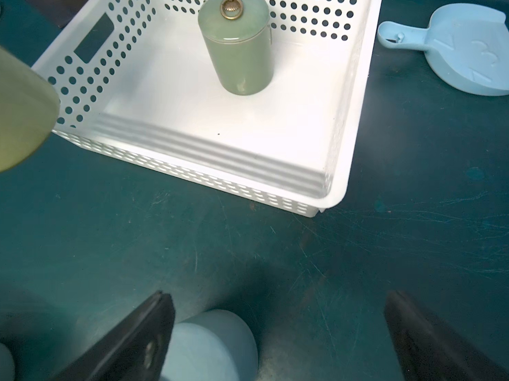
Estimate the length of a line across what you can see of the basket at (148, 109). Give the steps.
Real size ≈ 33.7 cm
Opposite edges: (48, 47), (361, 105)
Apparent size = √((361 - 48)² + (105 - 47)²) = 318 px
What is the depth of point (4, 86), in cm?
13.1
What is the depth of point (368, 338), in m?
0.219
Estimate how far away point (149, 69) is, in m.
0.347
